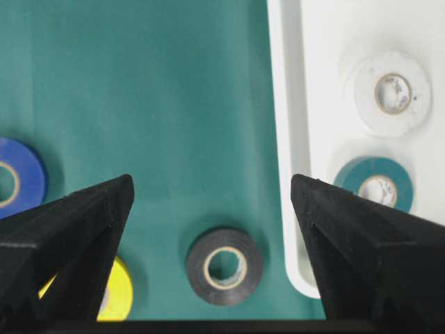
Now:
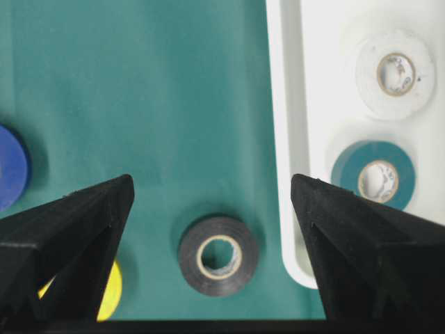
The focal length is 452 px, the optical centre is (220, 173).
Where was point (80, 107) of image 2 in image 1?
[94, 126]
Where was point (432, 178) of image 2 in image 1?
[430, 192]
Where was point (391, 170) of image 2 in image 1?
[389, 185]
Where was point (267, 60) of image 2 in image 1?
[270, 80]
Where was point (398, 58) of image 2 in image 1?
[394, 78]
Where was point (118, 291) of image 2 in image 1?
[129, 302]
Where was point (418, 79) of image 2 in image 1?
[414, 98]
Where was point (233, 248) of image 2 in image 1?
[238, 259]
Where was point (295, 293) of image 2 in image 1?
[299, 304]
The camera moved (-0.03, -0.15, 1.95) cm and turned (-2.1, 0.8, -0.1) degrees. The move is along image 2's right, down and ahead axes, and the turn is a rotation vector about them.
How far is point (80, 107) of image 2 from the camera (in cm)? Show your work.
Same point in image 1: (94, 126)
Lens distortion: small
With the camera's turn undone = (94, 126) rotated by (2.1, -0.8, 0.1) degrees = (87, 109)
Shift in x = 87 - 80 = 7 px, too small to triangulate
Estimated depth ≈ 35.3 cm
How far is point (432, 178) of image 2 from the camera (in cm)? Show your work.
Same point in image 1: (430, 192)
Lens distortion: small
With the camera's turn undone = (430, 192) rotated by (2.1, -0.8, 0.1) degrees = (422, 176)
Shift in x = 422 - 432 = -10 px
Pixels from centre = 422 - 220 = 202 px
Depth = (focal length × move right - pixels from centre × move ahead) / shift = (452 × (-0.03) - 202 × 1.95) / (-10) = (-13.56 - 393.9) / (-10) = -407.46 / (-10) = 40.7 cm
